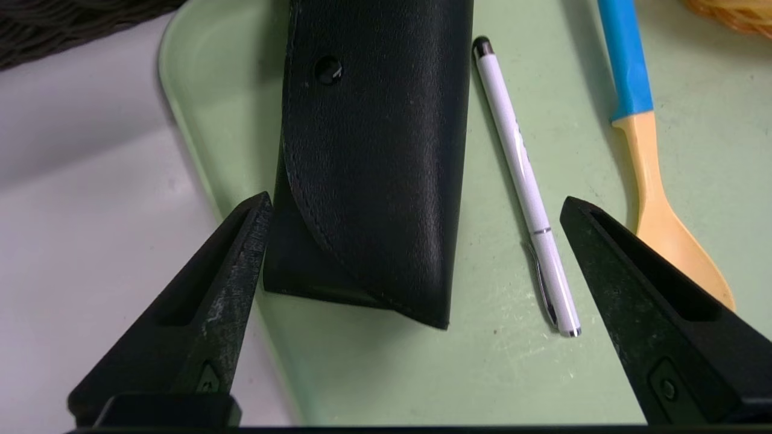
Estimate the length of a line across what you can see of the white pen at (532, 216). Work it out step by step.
Real size ~ 14.0 cm
Edges: (478, 37), (569, 337)
Size in the image = sqrt((569 - 478)**2 + (337 - 37)**2) = 313 px
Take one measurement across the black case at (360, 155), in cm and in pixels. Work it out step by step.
Real size ~ 6.6 cm
Edges: (280, 148), (463, 165)
Size in the image = sqrt((463 - 280)**2 + (165 - 148)**2) = 184 px
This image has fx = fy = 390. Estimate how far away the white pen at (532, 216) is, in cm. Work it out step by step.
Depth = focal length * real size / size in the image = 390 * 14.0 / 313 = 17.4 cm
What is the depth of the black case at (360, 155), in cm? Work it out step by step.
Depth = focal length * real size / size in the image = 390 * 6.6 / 184 = 14.0 cm
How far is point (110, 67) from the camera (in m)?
0.170
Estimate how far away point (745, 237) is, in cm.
18.9
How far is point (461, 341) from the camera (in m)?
0.170
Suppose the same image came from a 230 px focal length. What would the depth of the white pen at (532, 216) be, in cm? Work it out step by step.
Depth = focal length * real size / size in the image = 230 * 14.0 / 313 = 10.3 cm
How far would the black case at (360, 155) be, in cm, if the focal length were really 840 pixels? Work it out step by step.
Depth = focal length * real size / size in the image = 840 * 6.6 / 184 = 30.1 cm
